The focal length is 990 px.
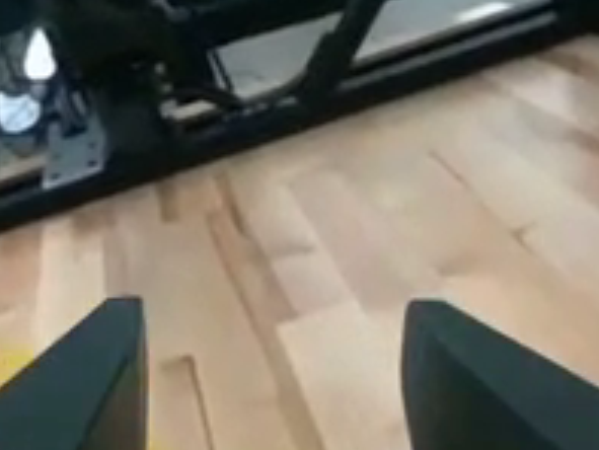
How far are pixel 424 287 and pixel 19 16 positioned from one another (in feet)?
0.908

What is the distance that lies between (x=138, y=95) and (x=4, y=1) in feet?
0.346

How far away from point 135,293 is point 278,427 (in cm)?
12.4

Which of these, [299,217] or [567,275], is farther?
[299,217]

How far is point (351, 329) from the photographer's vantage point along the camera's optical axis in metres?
0.379

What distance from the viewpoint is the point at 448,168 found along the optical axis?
467 millimetres

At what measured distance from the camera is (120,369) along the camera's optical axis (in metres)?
0.086

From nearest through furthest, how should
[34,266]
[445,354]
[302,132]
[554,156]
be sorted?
1. [445,354]
2. [554,156]
3. [34,266]
4. [302,132]

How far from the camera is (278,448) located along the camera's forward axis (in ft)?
1.096

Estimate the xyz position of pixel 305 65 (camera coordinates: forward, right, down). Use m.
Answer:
(0.598, 0.002, -0.097)

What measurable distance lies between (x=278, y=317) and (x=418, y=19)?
31.3 centimetres

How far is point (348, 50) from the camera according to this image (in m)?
0.588

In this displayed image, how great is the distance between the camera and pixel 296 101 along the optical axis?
573 mm

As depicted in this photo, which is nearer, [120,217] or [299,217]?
[299,217]

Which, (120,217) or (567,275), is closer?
(567,275)

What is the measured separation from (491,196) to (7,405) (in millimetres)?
375

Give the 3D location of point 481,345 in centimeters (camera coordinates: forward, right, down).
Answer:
(9.6, 1.7, 1.1)

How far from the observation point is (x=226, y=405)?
35.9 centimetres

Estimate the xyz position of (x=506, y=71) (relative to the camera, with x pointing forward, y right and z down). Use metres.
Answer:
(0.545, 0.110, -0.084)

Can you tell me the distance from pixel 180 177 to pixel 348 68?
0.128 metres

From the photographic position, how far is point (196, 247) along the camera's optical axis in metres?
0.463

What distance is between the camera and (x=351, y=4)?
595mm

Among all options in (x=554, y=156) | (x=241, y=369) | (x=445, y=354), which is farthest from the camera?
(x=554, y=156)
